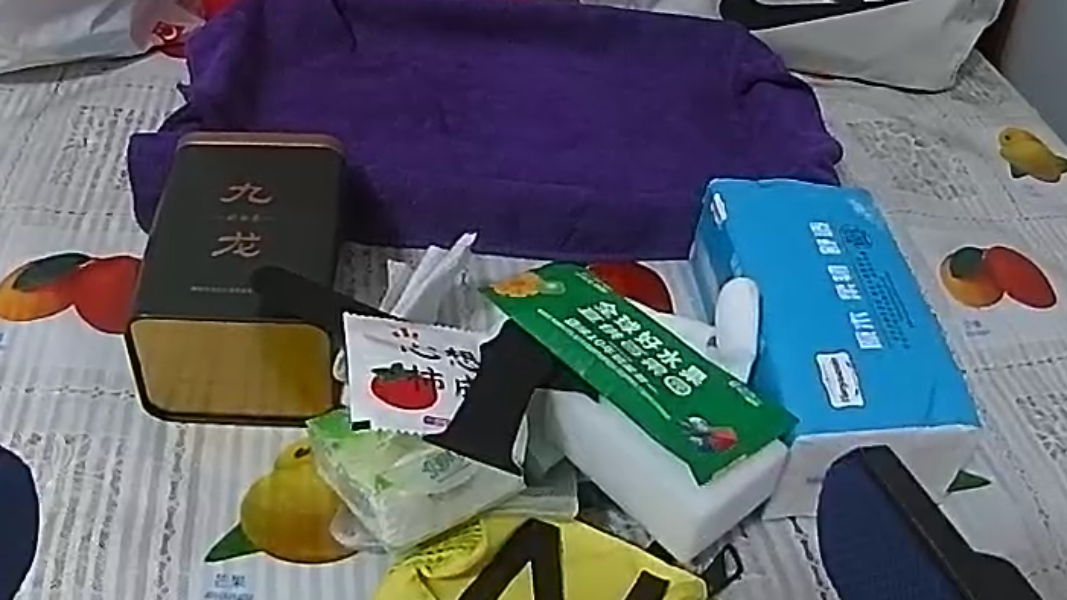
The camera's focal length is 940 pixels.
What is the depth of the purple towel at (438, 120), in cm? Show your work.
Real size ≈ 35.5 cm
Opposite edges: (181, 101), (841, 152)
Size in the image = √((841 − 181)² + (152 − 101)²) = 662 px
Depth = focal length × real size / size in the image = 940 × 35.5 / 662 = 50.4 cm
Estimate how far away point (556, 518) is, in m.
0.311
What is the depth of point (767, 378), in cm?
34.3
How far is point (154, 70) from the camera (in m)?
0.581
